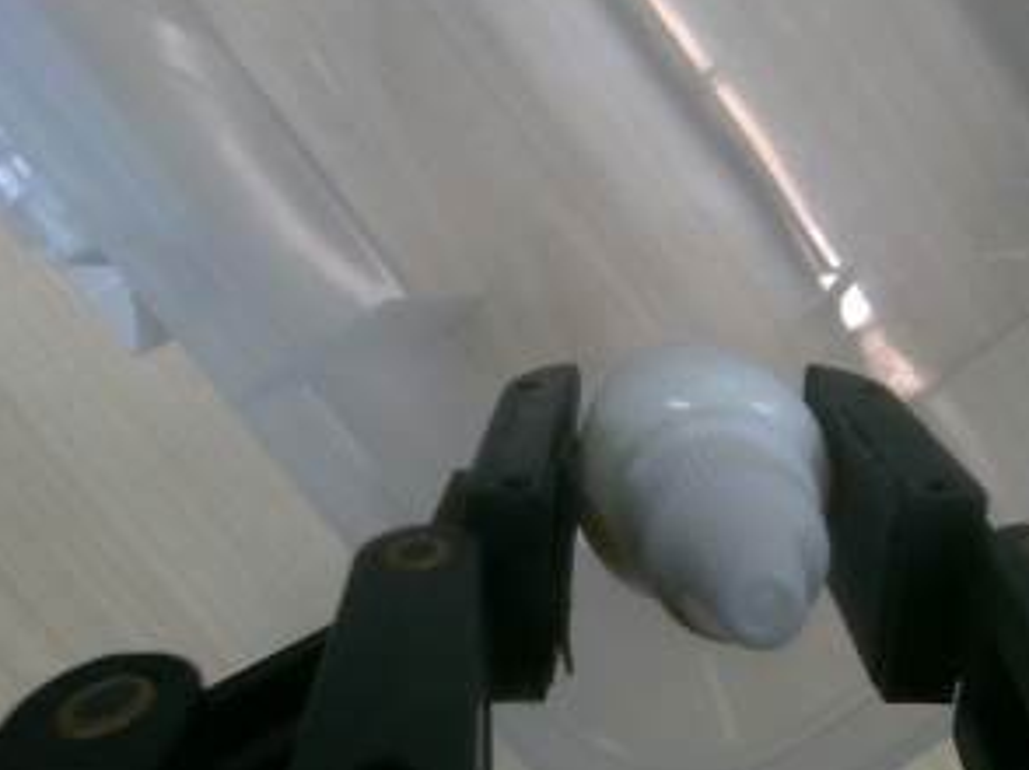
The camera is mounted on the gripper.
the white bottle how wide
(Unit: cm) Digits only.
2.8
Tell me the distance from the camera to the white bottle. (Unit: cm) Digits only.
7.7
